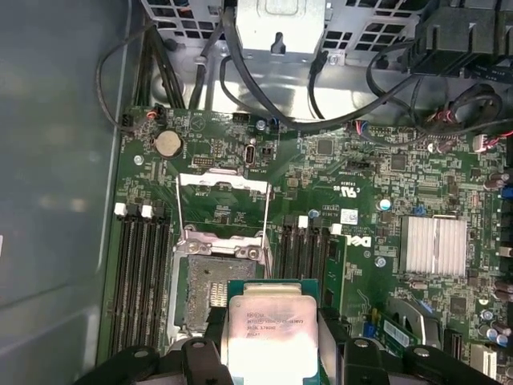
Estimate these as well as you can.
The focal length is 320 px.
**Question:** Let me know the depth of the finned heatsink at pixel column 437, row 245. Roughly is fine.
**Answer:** 23 centimeters.

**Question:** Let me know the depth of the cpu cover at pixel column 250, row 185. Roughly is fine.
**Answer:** 25 centimeters.

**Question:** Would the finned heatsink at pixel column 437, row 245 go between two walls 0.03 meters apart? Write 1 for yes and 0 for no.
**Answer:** 0

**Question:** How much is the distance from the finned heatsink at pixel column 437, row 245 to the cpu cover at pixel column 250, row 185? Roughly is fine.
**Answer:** 15 centimeters.

